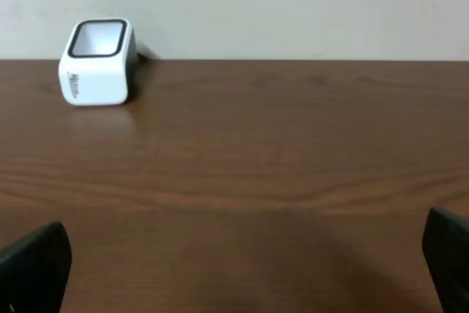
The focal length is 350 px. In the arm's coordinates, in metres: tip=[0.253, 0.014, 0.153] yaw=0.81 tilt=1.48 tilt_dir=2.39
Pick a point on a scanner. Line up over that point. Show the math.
Scanner: pixel (94, 62)
Where the gripper would land: below the image
Gap right in the image ≈ -0.188 m
Gap up in the image ≈ 0.360 m
Image right, in the arm's axes = (cos(yaw), sin(yaw)) = (cos(0.81), sin(0.81)) = (0.689, 0.724)
Image up, in the arm's axes = (-sin(yaw), cos(yaw)) = (-0.724, 0.689)
Move = gap right × image right + gap up × image up = -0.188 × (0.689, 0.724) + 0.360 × (-0.724, 0.689) = (-0.390, 0.112) m
Goal = tip + move = (0.253, 0.014) + (-0.390, 0.112) = (-0.137, 0.126) m
Distance to move = √((-0.390)² + 0.112²) = 0.406 m
Lined up before the move (within 0.02 m)? 0.406 ≥ 0.02, so no
